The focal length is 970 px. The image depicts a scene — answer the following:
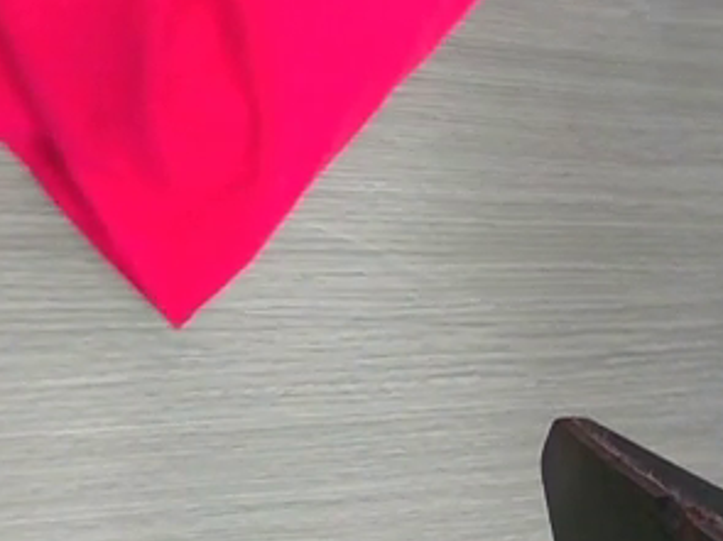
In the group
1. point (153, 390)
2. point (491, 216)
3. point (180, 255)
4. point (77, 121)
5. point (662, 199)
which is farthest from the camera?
point (662, 199)

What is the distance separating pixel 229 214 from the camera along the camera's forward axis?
0.273 meters

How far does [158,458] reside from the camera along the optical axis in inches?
12.00

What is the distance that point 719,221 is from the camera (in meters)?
0.381

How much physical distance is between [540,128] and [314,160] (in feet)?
0.317

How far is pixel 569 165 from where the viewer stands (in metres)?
0.346

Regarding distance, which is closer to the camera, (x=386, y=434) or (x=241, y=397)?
(x=241, y=397)

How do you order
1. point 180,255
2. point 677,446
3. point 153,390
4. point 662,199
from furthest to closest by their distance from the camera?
1. point 677,446
2. point 662,199
3. point 153,390
4. point 180,255

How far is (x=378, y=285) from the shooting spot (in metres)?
0.325

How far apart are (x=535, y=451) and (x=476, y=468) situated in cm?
2.6

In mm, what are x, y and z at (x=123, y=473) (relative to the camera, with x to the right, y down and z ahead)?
(-76, 65, 301)

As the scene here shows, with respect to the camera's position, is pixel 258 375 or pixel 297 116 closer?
pixel 297 116

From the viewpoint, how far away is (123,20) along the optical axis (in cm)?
24.4

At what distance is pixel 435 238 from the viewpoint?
33.0 centimetres

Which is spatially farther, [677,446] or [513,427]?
[677,446]

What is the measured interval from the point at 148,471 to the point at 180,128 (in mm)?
114

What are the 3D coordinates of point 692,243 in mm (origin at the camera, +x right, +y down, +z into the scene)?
(125, -10, 378)

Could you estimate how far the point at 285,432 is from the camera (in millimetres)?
322

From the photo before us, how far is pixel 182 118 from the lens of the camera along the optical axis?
0.852 ft

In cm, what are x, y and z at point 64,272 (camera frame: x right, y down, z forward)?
(-8.8, 0.1, 28.0)

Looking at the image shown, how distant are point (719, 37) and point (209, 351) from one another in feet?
0.711

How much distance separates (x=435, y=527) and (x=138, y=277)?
0.155 metres

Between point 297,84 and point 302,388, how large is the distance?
4.20 inches
